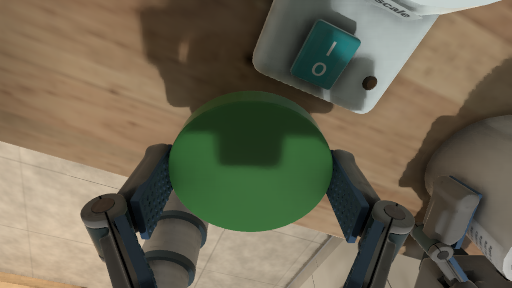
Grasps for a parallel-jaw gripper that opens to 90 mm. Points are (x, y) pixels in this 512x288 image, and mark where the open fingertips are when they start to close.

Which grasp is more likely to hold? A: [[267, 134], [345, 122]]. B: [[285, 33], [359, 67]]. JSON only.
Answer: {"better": "B", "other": "misses"}

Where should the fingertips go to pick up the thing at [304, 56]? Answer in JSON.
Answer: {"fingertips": [[279, 36], [360, 72]]}

